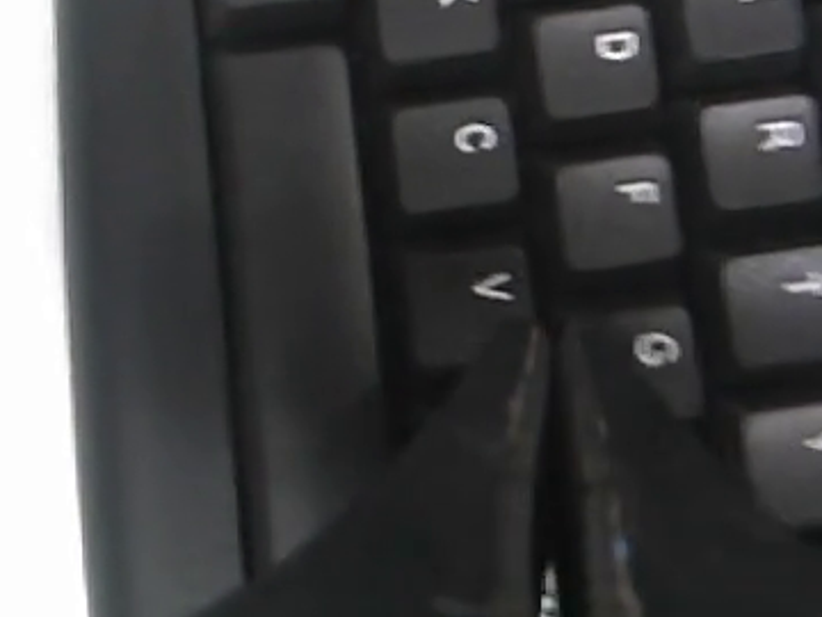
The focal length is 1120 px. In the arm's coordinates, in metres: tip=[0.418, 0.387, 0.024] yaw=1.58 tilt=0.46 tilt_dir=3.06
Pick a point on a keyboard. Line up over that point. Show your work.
Keyboard: at (610, 55)
Going straight down, the gripper lands at: (545, 440)
Offset right in the image ≈ 0.007 m
Offset up in the image ≈ 0.047 m
Image right, in the arm's axes = (cos(yaw), sin(yaw)) = (cos(1.58), sin(1.58)) = (-0.009, 1.000)
Image up, in the arm's axes = (-sin(yaw), cos(yaw)) = (-1.000, -0.009)
Move = offset right * image right + offset up * image up = 0.007 * (-0.009, 1.000) + 0.047 * (-1.000, -0.009) = (-0.047, 0.007) m
New position = tip + move = (0.418, 0.387) + (-0.047, 0.007) = (0.371, 0.394) m
Length of the move = sqrt((-0.047)^2 + 0.007^2) = 0.048 m
Lined up before the move (within 0.02 m)? 0.048 >= 0.02, so no
